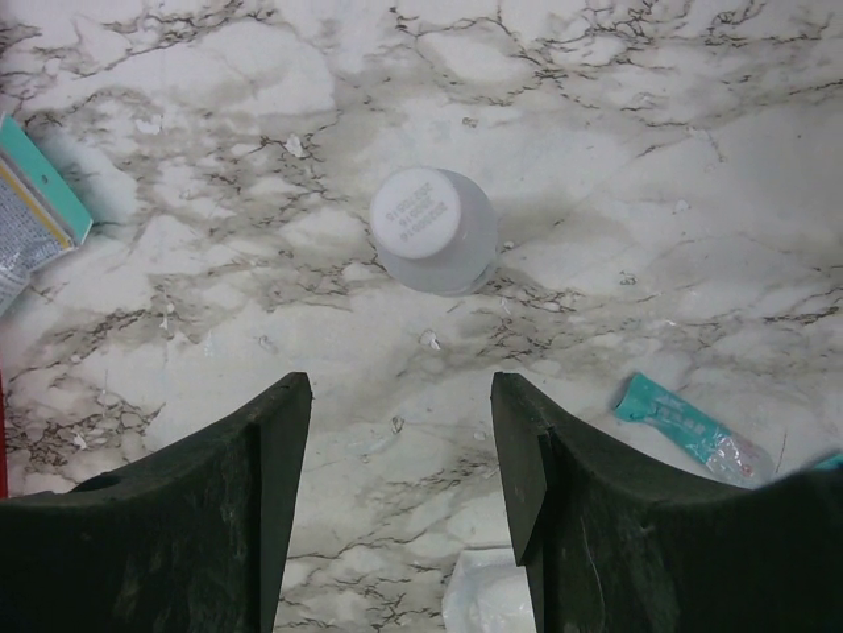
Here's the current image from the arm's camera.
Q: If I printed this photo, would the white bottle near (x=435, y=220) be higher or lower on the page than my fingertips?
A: The white bottle near (x=435, y=220) is higher in the photo.
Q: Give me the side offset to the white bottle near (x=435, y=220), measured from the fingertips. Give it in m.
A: Around 0.011 m to the right.
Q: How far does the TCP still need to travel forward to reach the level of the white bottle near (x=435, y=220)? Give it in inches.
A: The white bottle near (x=435, y=220) is 1.6 in ahead.
